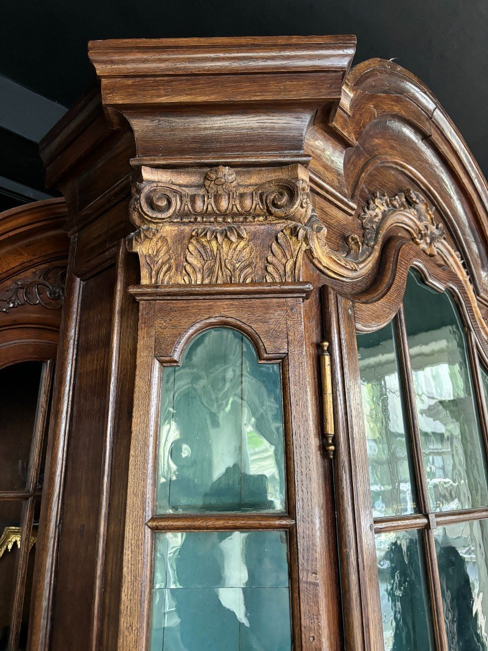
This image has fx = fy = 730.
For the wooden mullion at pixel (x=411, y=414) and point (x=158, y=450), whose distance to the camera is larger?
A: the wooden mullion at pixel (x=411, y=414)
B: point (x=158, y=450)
A

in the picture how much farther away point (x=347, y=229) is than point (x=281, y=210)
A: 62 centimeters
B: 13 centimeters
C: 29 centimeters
B

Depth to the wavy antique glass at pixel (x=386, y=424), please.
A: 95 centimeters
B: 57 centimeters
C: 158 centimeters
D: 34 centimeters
A

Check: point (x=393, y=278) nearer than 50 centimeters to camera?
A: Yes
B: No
B

